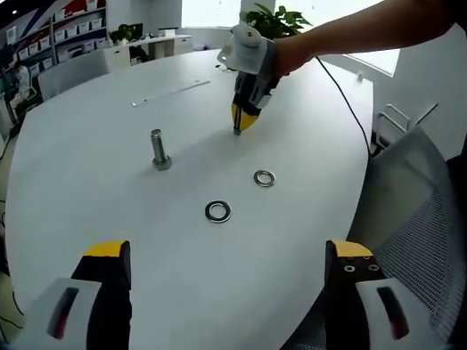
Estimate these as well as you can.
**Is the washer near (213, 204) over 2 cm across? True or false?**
True

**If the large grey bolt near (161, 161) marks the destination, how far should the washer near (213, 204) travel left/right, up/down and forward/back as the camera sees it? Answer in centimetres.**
Left by 8.6 cm; up by 5.8 cm; forward by 4.0 cm

